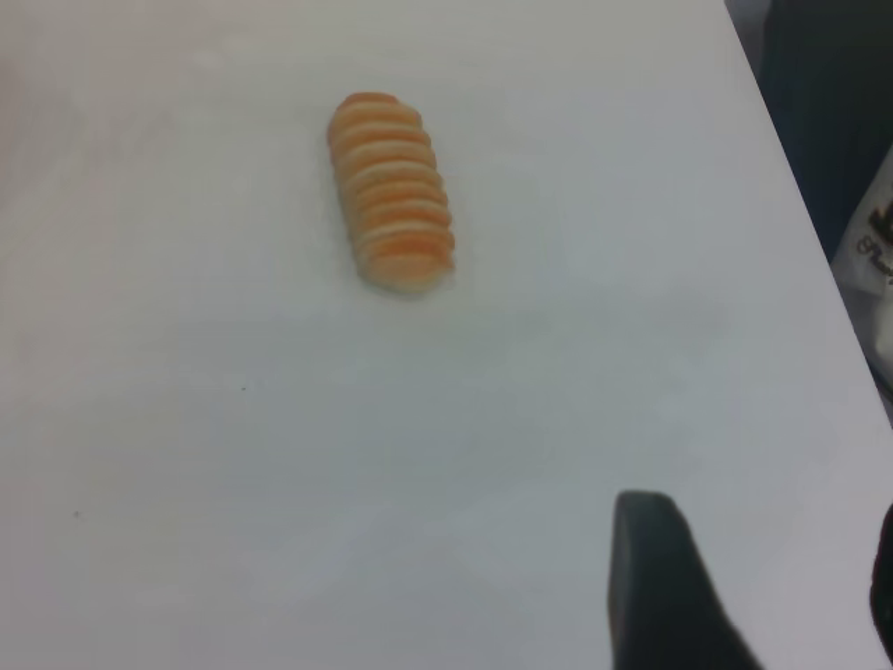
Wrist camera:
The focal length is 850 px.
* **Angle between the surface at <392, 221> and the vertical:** 83°
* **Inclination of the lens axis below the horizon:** 59°
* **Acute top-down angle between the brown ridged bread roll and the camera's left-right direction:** 77°
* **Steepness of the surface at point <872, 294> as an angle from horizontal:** 90°
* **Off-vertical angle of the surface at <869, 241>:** 3°
